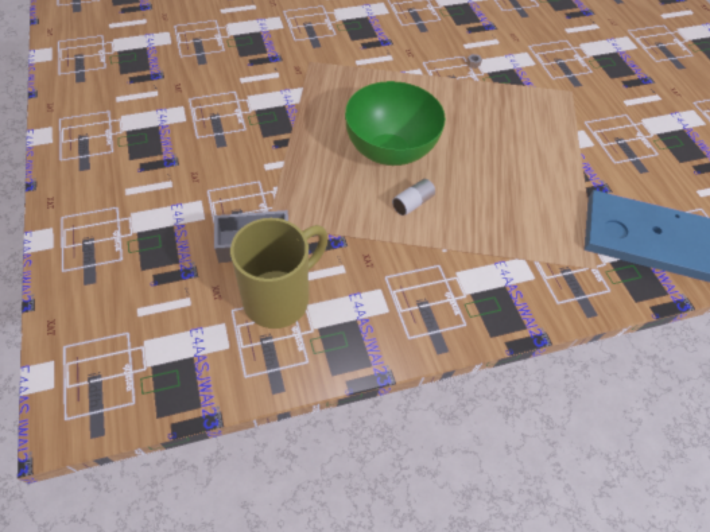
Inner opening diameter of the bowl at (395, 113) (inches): 4.9 in
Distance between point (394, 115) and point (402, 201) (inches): 6.3 in
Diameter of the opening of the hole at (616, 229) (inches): 1.1 in
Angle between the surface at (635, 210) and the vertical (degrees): 90 deg
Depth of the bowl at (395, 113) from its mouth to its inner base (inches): 2.2 in
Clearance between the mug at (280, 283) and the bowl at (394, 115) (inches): 5.6 in
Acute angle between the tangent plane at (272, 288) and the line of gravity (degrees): 0 deg
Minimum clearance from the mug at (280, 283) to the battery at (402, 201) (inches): 4.7 in
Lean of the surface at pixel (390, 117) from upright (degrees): 47 deg
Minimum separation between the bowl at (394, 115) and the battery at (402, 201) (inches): 1.0 in
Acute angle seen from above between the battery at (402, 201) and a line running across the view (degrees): 41 deg
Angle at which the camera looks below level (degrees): 56 deg
